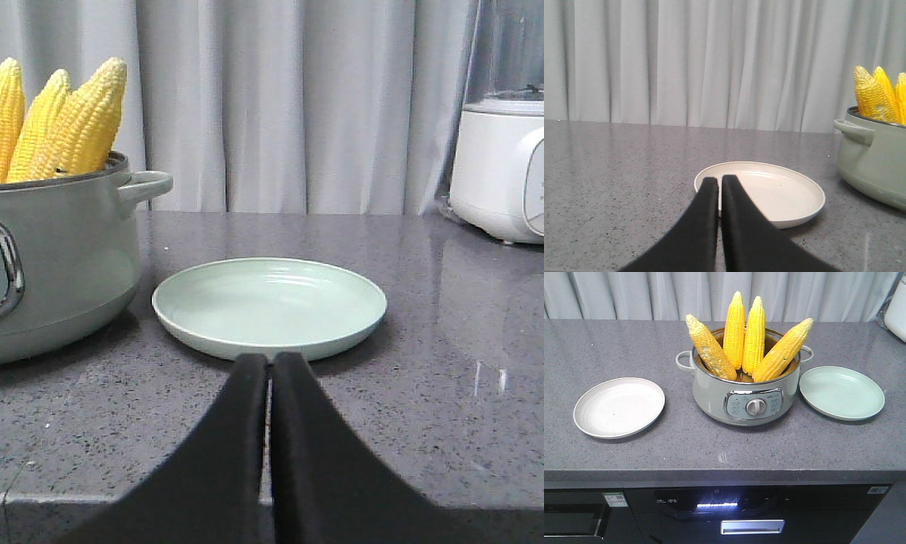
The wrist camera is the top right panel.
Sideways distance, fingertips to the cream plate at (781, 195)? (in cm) 10.3 centimeters right or so.
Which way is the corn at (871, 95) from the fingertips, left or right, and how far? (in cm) For the corn at (871, 95): 24.6 centimeters right.
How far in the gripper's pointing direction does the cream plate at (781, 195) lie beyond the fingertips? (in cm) I'd say 26.6 centimeters.
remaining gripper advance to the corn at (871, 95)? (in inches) That'd be 12.8 inches.
